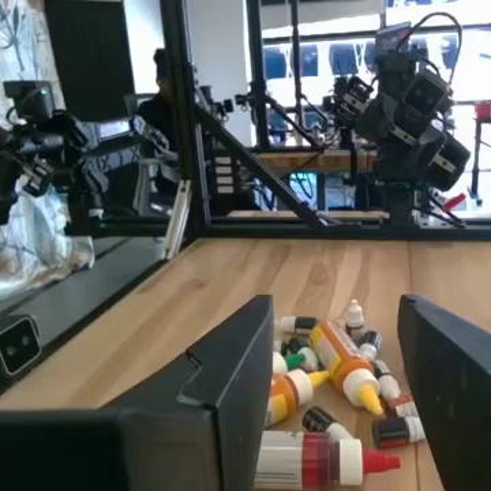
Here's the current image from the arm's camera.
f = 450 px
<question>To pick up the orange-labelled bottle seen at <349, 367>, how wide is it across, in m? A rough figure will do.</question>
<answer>0.03 m</answer>
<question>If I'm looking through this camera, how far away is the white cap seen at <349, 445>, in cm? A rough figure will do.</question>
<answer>29 cm</answer>
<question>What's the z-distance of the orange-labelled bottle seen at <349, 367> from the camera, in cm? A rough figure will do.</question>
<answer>37 cm</answer>
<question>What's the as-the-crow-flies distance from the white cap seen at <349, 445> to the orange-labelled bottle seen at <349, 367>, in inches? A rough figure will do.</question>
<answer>3 in</answer>
